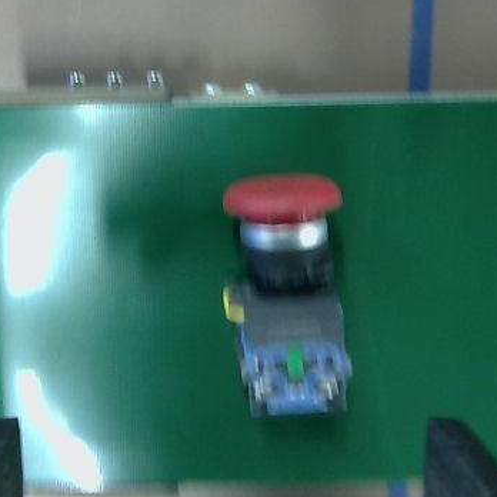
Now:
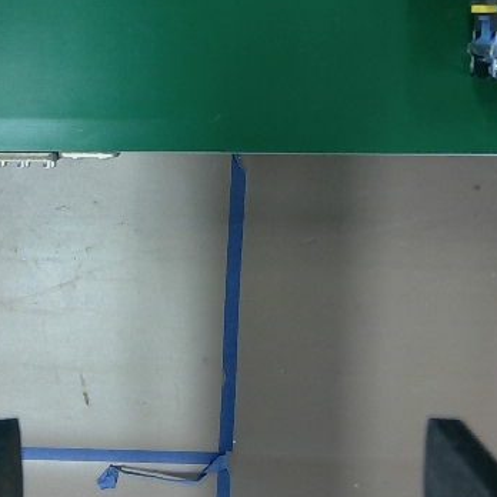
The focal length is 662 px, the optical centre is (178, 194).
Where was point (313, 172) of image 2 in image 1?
hidden
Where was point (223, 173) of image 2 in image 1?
hidden
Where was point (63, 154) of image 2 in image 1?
[184, 482]
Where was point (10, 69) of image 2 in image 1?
[109, 368]
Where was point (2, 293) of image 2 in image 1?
out of view
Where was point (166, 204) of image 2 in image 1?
hidden
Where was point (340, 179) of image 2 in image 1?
out of view
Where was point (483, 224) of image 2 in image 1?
out of view
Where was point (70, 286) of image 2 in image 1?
out of view
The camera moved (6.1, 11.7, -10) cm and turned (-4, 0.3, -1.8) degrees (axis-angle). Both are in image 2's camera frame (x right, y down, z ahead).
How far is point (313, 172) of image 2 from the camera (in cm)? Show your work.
Match in image 1: hidden, so can't triangulate
Depth ~ 44.2 cm
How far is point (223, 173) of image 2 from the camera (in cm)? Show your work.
Match in image 1: hidden, so can't triangulate
Depth ~ 44.2 cm
